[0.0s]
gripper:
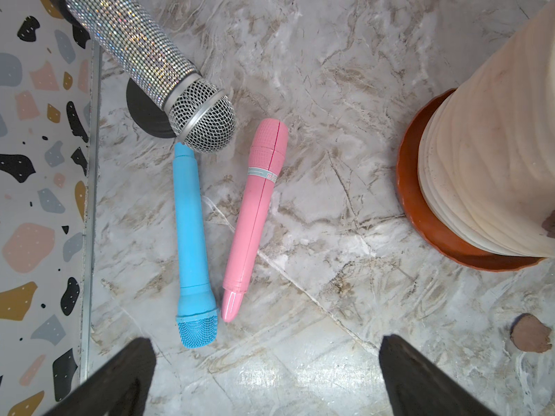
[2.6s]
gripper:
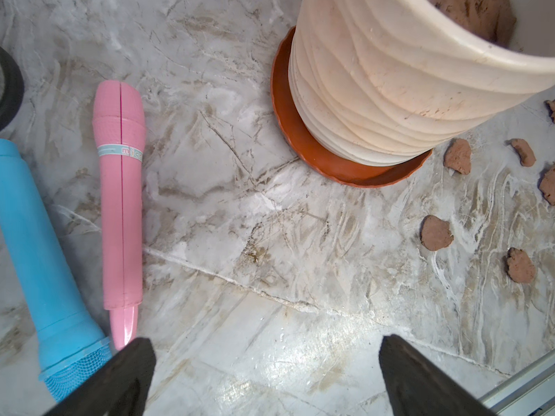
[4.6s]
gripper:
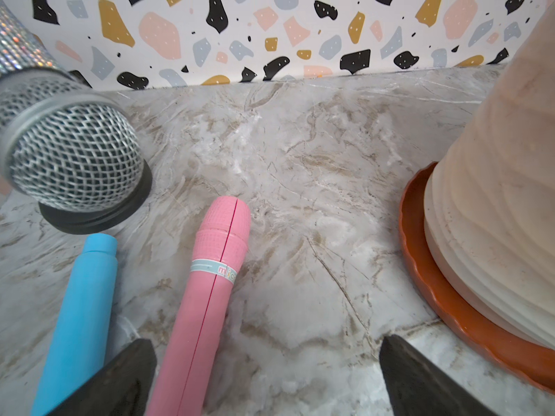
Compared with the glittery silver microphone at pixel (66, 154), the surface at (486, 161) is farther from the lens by 2.8 in.
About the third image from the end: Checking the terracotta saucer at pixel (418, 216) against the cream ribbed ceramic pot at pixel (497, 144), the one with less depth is the cream ribbed ceramic pot.
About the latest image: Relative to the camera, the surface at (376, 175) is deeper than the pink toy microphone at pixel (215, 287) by 4.8 in.
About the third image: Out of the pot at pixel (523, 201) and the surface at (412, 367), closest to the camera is the surface at (412, 367).
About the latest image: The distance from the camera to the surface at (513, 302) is 6.2 in.
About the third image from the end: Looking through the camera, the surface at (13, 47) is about 11.2 in away.
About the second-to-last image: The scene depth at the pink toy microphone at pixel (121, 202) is 8.2 in.
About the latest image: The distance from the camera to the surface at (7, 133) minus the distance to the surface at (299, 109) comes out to -11.2 in.
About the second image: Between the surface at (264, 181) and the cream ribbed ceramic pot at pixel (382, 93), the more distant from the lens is the surface at (264, 181).
